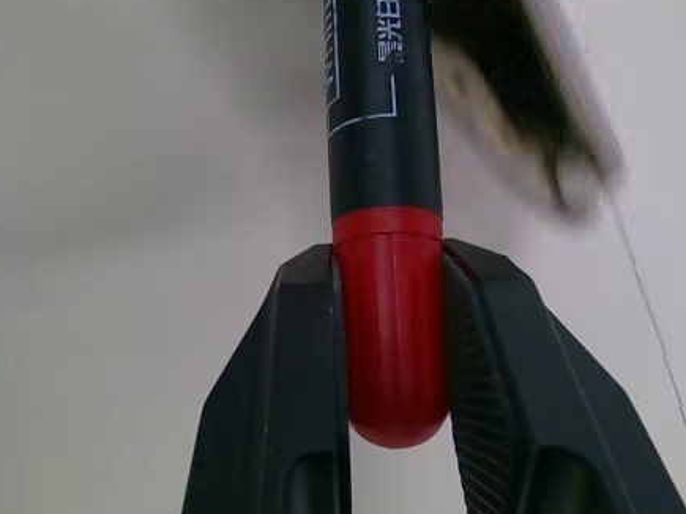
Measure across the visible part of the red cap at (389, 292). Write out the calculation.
Physical size ≈ 3.3 cm
Edge pixels: (387, 208), (393, 446)
Apparent size = √((393 − 387)² + (446 − 208)²) = 238 px
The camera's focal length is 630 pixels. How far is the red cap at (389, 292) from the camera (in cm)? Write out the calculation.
Distance = focal length × physical size / apparent size = 630 × 3.3 / 238 = 8.7 cm
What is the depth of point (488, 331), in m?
0.071
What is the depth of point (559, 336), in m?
0.070
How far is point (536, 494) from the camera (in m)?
0.060
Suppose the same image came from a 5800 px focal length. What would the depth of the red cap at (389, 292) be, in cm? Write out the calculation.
Distance = focal length × physical size / apparent size = 5800 × 3.3 / 238 = 80.4 cm
